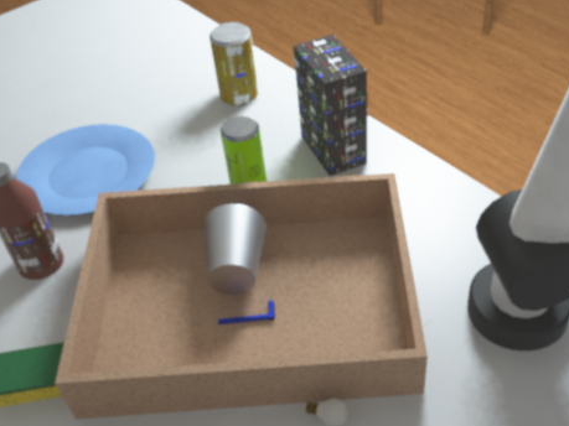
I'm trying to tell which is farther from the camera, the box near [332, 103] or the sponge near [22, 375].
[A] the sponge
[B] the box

B

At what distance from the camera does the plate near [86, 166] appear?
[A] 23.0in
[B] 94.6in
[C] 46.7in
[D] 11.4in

C

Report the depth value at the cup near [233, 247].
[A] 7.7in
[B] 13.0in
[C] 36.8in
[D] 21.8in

C

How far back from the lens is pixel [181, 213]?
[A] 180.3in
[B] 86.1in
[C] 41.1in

C

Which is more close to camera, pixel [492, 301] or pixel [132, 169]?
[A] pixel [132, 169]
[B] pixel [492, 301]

B

